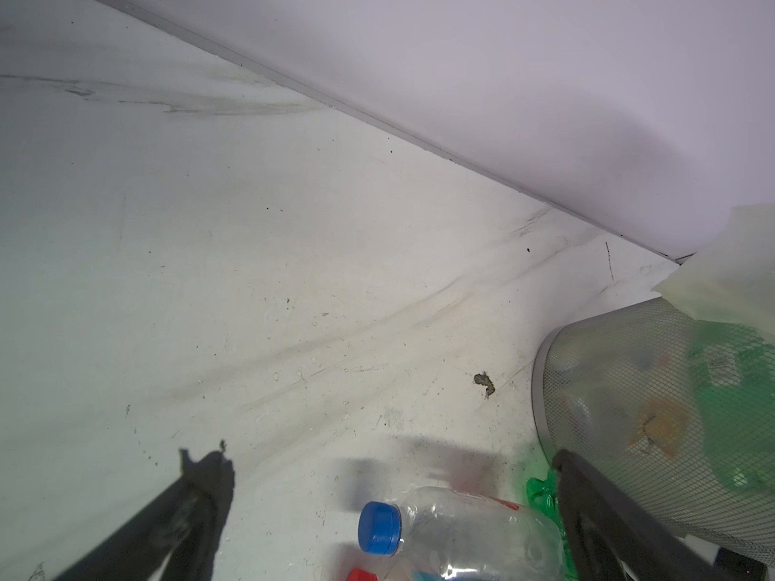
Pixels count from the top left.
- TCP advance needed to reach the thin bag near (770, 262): 0.145 metres
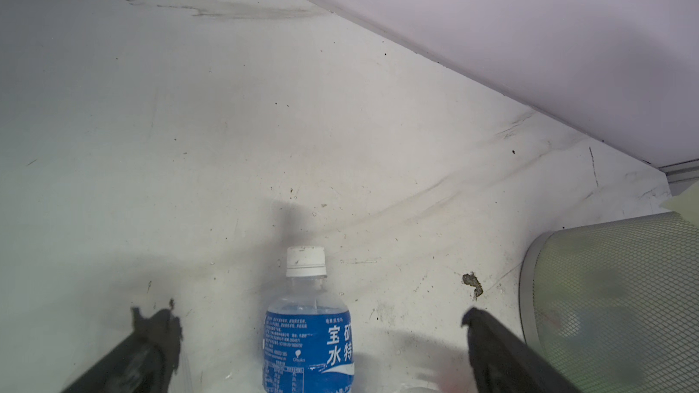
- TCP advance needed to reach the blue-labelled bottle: 0.053 metres
